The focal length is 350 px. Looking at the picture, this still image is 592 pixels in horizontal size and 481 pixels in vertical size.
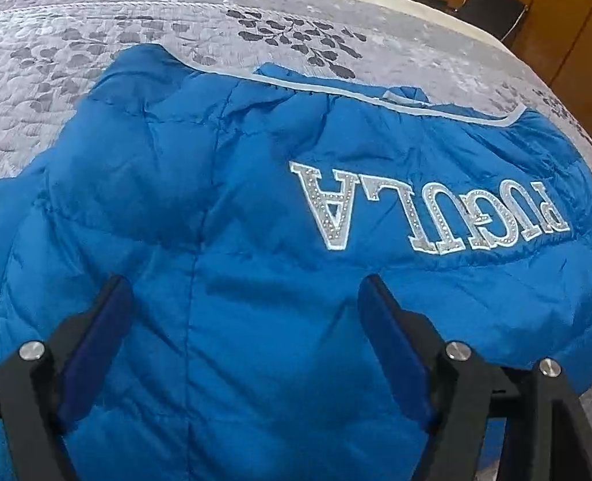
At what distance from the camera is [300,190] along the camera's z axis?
163mm

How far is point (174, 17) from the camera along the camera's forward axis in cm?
33.1

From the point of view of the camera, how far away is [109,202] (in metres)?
0.125

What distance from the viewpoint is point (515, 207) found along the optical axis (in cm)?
20.9

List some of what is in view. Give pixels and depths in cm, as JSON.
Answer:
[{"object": "blue puffy jacket", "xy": [244, 228], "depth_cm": 14.4}]

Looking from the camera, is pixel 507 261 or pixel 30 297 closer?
pixel 30 297

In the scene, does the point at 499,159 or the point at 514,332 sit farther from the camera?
the point at 499,159

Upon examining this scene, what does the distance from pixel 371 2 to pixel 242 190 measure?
0.617 metres

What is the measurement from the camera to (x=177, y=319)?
11.9 centimetres

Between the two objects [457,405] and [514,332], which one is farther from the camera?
[514,332]

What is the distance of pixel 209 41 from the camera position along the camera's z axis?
1.036 feet

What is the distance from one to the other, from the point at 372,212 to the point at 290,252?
0.170 feet

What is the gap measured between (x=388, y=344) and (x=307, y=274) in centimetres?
5.2

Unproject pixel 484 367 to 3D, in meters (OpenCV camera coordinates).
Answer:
(0.047, 0.032, 0.075)

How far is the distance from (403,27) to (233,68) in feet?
1.222

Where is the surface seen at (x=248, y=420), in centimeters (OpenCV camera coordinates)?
(-1.4, 6.2, 11.0)

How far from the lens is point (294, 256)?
0.145m

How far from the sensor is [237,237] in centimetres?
14.1
